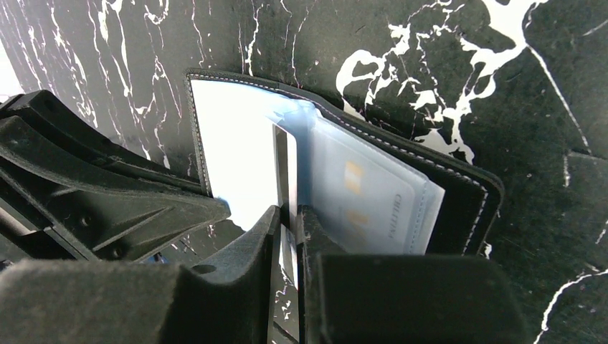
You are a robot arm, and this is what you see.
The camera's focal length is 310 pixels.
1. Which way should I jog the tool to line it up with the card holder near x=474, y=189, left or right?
Right
